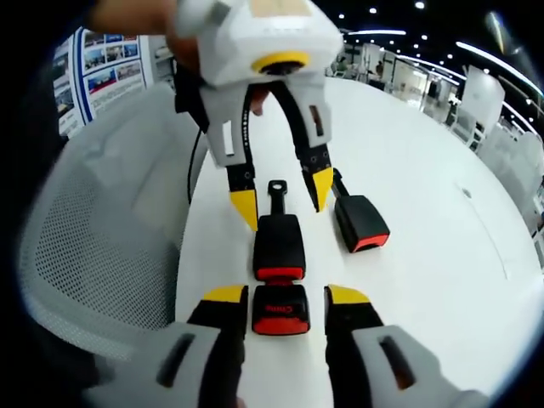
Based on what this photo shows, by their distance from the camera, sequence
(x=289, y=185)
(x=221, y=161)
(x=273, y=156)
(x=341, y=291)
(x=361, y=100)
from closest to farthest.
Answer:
(x=341, y=291)
(x=221, y=161)
(x=289, y=185)
(x=273, y=156)
(x=361, y=100)

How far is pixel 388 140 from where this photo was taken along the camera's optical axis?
395 mm

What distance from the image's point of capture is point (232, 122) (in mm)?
117

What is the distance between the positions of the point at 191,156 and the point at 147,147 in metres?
0.101

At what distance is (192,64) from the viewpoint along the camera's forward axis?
0.268ft

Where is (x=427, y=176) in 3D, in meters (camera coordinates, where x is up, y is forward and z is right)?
(0.073, 0.299, 0.339)

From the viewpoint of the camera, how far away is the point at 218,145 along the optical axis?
0.124m

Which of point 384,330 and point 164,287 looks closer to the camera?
point 384,330

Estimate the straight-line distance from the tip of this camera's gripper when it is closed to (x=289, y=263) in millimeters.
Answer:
36

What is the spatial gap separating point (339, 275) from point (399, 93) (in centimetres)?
566.0

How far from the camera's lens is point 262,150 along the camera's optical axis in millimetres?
346

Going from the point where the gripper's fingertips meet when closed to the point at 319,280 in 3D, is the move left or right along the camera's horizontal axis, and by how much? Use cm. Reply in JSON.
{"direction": "right", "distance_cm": 4.0}

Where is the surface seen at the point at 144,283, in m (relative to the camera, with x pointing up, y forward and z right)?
(-0.089, 0.157, -0.157)

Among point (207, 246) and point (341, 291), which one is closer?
point (341, 291)

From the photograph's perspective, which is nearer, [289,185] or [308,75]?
[308,75]

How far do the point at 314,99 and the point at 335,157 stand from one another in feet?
0.729

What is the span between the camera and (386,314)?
142 mm

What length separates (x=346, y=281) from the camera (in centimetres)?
17.3

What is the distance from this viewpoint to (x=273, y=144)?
36.3 cm

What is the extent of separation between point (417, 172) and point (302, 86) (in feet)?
1.146

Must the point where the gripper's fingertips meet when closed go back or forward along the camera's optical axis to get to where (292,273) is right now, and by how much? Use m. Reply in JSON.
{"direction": "forward", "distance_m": 0.034}

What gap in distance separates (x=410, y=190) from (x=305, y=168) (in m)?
0.248

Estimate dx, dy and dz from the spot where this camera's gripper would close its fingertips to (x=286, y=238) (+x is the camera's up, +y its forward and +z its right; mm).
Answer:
(32, 51, 4)

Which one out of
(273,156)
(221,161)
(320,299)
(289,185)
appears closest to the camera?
(221,161)

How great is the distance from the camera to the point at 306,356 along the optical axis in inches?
4.89

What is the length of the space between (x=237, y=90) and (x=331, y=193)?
0.658 feet

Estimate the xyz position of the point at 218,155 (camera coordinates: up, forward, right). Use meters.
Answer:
(0.040, 0.128, -0.045)
